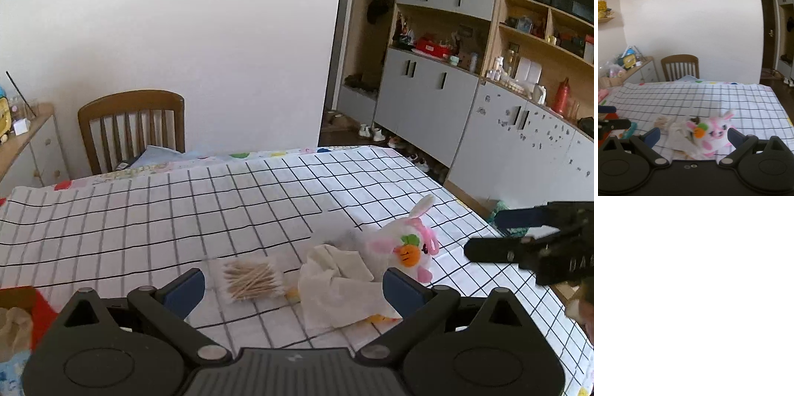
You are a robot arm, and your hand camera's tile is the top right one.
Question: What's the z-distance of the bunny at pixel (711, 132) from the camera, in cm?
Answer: 23.2

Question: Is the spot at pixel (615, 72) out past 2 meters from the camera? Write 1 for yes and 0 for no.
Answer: 0

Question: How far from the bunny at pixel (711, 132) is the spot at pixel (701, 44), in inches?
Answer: 42.4

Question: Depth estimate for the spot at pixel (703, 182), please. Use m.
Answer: 0.040

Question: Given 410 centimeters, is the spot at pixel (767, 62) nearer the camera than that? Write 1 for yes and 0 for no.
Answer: 1

